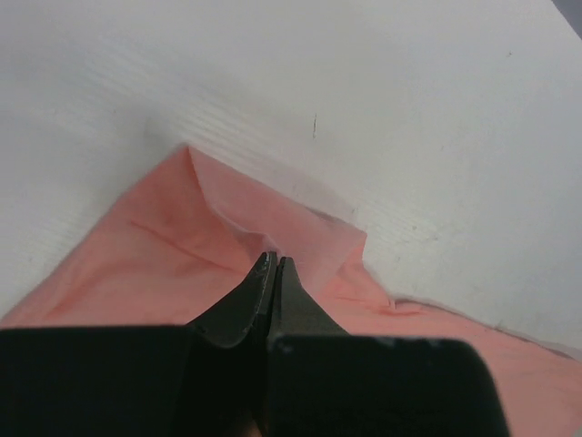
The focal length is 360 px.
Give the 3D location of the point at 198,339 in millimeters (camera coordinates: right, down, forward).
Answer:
(-10, 13, 39)

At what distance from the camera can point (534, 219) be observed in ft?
1.138

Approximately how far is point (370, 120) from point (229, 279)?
5.96 inches

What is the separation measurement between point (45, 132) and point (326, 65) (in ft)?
0.572

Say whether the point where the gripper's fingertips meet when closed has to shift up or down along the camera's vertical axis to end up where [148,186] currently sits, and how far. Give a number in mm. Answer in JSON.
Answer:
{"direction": "up", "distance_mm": 40}

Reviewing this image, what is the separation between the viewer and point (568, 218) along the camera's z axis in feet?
1.193

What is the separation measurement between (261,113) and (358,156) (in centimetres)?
7.9

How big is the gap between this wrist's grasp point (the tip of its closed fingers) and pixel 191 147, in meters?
0.112

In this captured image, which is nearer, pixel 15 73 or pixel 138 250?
pixel 15 73

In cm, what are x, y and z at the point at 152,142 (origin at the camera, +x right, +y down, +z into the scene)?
(-8.2, -4.8, 21.5)

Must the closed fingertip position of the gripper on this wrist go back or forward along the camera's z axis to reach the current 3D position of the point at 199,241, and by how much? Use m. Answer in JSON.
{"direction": "forward", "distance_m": 0.087}

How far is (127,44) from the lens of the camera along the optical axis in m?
0.197

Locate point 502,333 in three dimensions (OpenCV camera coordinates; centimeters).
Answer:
(22.6, 11.7, 37.5)

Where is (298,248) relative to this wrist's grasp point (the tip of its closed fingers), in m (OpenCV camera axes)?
(0.012, 0.001, 0.109)

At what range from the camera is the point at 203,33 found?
0.682 feet

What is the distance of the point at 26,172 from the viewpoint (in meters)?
0.197

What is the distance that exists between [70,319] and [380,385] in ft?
0.799

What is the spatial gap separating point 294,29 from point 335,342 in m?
0.233

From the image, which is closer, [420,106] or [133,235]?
[133,235]

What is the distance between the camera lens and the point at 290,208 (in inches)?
9.98

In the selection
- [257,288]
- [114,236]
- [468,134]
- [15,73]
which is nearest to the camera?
[257,288]

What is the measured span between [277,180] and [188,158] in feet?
0.200

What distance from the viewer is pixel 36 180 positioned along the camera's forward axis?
0.200 m

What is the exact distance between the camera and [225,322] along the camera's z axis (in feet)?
0.258

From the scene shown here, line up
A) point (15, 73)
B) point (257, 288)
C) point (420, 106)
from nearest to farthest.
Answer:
point (257, 288), point (15, 73), point (420, 106)

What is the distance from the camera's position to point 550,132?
0.323 metres

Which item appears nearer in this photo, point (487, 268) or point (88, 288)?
point (88, 288)
